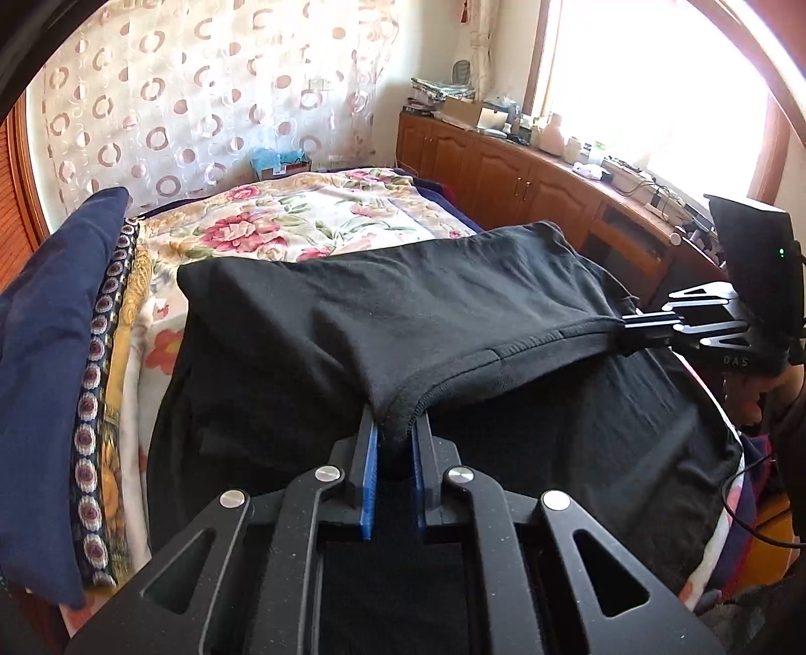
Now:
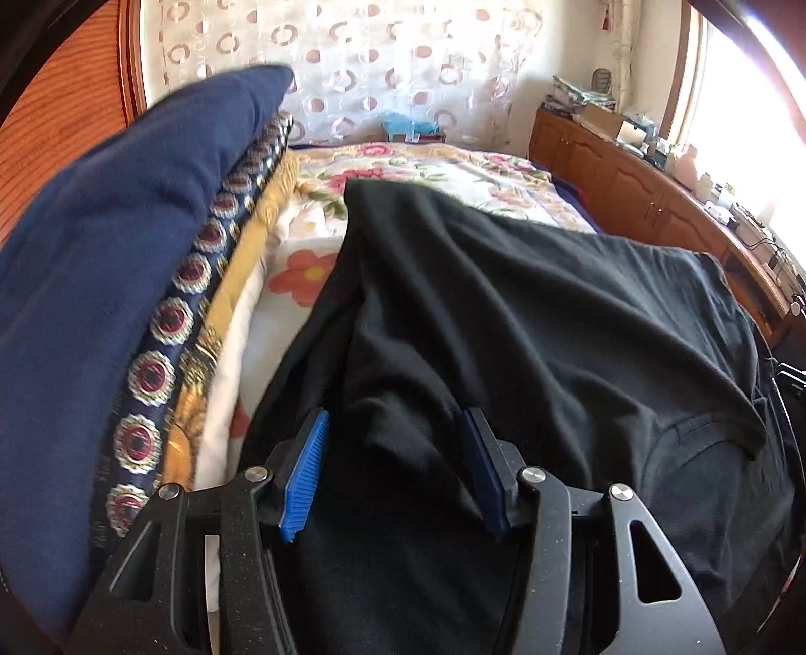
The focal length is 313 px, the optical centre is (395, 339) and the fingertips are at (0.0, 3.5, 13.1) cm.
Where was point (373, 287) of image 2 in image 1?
[205, 356]
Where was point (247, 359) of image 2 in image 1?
[140, 417]
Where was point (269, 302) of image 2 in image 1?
[147, 375]
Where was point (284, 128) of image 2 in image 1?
[131, 237]
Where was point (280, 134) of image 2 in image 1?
[128, 245]
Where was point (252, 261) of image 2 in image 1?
[125, 354]
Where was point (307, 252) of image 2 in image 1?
[166, 331]
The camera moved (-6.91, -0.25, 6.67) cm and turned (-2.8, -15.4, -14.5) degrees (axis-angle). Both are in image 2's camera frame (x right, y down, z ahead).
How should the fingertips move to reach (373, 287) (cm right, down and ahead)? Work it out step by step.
Same point in image 1: (205, 356)
Lens distortion: too large to triangulate
Depth ≈ 15.0 cm
Right of the camera = (x − centre x) × depth ÷ focal length = (373 − 395) × 15.0 ÷ 313 = -1.1 cm
Down from the camera = (y − centre y) × depth ÷ focal length = (287 − 339) × 15.0 ÷ 313 = -2.5 cm
From the fingertips = (right, down, depth) − fingertips = (-1.1, -2.5, 15.0) − (0.0, 3.5, 13.1) = (-1.1, -6.0, 1.9) cm
Between the fingers? no
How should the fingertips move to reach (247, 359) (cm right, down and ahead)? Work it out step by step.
Same point in image 1: (140, 417)
Lens distortion: too large to triangulate
Depth ≈ 14.2 cm
Right of the camera ≈ -7.3 cm
Down from the camera ≈ 1.0 cm
From the fingertips = (right, down, depth) − fingertips = (-7.3, 1.0, 14.2) − (0.0, 3.5, 13.1) = (-7.3, -2.5, 1.1) cm
Between the fingers? no
